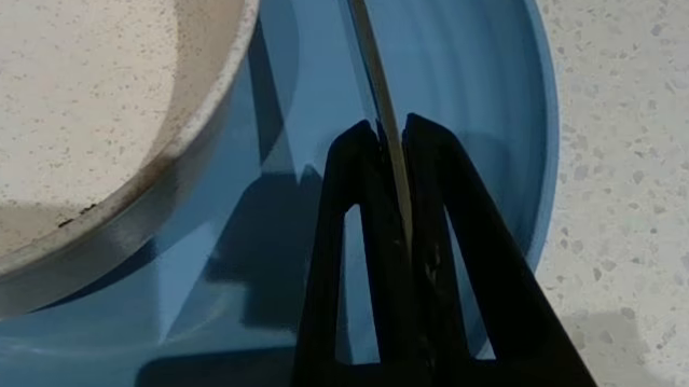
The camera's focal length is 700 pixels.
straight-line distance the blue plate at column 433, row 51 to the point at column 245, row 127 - 2.0 inches
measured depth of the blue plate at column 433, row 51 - 7.0 inches
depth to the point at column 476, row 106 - 6.8 inches
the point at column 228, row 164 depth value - 6.5 inches
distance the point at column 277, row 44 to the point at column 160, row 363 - 3.3 inches
